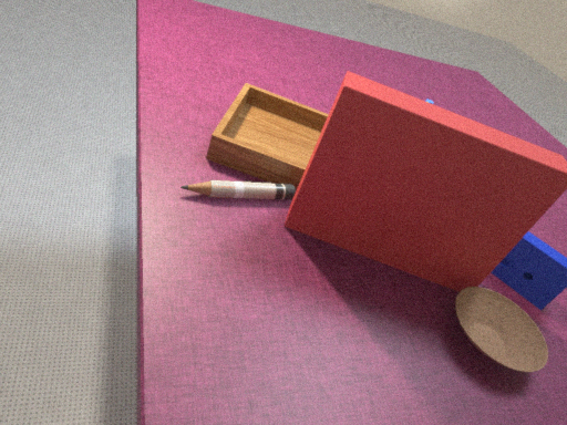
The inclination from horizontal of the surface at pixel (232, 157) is 90 deg.
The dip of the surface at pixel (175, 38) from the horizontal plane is 0 deg.
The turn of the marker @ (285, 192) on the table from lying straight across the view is 18 deg.
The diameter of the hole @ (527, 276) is 0.010m.
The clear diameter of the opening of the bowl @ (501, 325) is 0.089m.
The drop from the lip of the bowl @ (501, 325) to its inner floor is 0.022m.
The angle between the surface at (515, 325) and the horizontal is 39 deg.
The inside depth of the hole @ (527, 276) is 0.014m.
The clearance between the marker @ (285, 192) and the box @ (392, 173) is 0.004m.
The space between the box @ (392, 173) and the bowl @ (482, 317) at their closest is 0.009m.
